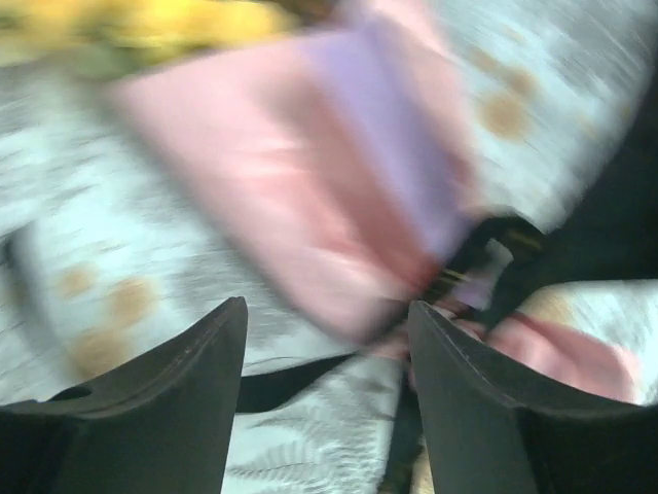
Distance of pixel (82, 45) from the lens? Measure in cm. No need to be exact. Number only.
28
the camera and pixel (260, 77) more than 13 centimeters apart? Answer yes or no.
yes
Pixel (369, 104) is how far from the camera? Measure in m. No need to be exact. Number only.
0.23
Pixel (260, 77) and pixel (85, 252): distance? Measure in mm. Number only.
166
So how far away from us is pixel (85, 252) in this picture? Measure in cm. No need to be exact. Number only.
30
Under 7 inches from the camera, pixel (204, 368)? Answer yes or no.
yes
